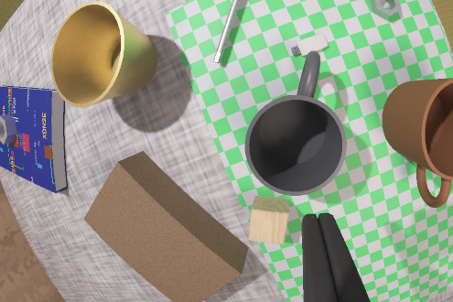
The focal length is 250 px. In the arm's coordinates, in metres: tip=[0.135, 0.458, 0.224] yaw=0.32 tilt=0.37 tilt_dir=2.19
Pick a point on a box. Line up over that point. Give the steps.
Box: pixel (165, 232)
Going straight down, the gripper lands at: (296, 140)
Error right in the picture ~ -0.122 m
Error up in the picture ~ -0.085 m
Picture right, in the arm's axes = (cos(yaw), sin(yaw)) = (cos(0.32), sin(0.32)) = (0.949, 0.315)
Picture up, in the arm's axes = (-sin(yaw), cos(yaw)) = (-0.315, 0.949)
Move = error right * picture right + error up * picture up = -0.122 * (0.949, 0.315) + (-0.085) * (-0.315, 0.949) = (-0.089, -0.119) m
Goal = tip + move = (0.135, 0.458) + (-0.089, -0.119) = (0.046, 0.339) m
Distance to move = sqrt((-0.089)**2 + (-0.119)**2) = 0.149 m
Lined up to begin with (within 0.02 m)? 0.149 >= 0.02, so no
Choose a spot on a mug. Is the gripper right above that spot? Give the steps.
Mug: pixel (296, 139)
Going straight down, the gripper lands at: (296, 140)
Error right in the picture ~ 0.000 m
Error up in the picture ~ 0.001 m
Picture right, in the arm's axes = (cos(yaw), sin(yaw)) = (cos(0.32), sin(0.32)) = (0.949, 0.315)
Picture up, in the arm's axes = (-sin(yaw), cos(yaw)) = (-0.315, 0.949)
Move = error right * picture right + error up * picture up = 0.000 * (0.949, 0.315) + 0.001 * (-0.315, 0.949) = (0.000, 0.001) m
Goal = tip + move = (0.135, 0.458) + (0.000, 0.001) = (0.135, 0.459) m
Distance to move = sqrt(0.000**2 + 0.001**2) = 0.001 m
Lined up (within 0.02 m)? 0.001 < 0.02, so yes
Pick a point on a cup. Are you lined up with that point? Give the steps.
Cup: pixel (98, 56)
Going straight down, the gripper lands at: (296, 140)
Error right in the picture ~ -0.207 m
Error up in the picture ~ 0.092 m
Picture right, in the arm's axes = (cos(yaw), sin(yaw)) = (cos(0.32), sin(0.32)) = (0.949, 0.315)
Picture up, in the arm's axes = (-sin(yaw), cos(yaw)) = (-0.315, 0.949)
Move = error right * picture right + error up * picture up = -0.207 * (0.949, 0.315) + 0.092 * (-0.315, 0.949) = (-0.225, 0.022) m
Goal = tip + move = (0.135, 0.458) + (-0.225, 0.022) = (-0.090, 0.480) m
Distance to move = sqrt((-0.225)**2 + 0.022**2) = 0.226 m
Lined up (within 0.02 m)? 0.226 >= 0.02, so no
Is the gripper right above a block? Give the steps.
Block: pixel (269, 220)
Going straight down, the gripper lands at: (296, 140)
Error right in the picture ~ -0.023 m
Error up in the picture ~ -0.069 m
Picture right, in the arm's axes = (cos(yaw), sin(yaw)) = (cos(0.32), sin(0.32)) = (0.949, 0.315)
Picture up, in the arm's axes = (-sin(yaw), cos(yaw)) = (-0.315, 0.949)
Move = error right * picture right + error up * picture up = -0.023 * (0.949, 0.315) + (-0.069) * (-0.315, 0.949) = (0.000, -0.073) m
Goal = tip + move = (0.135, 0.458) + (0.000, -0.073) = (0.135, 0.385) m
Distance to move = sqrt(0.000**2 + (-0.073)**2) = 0.073 m
Lined up (within 0.02 m)? 0.073 >= 0.02, so no
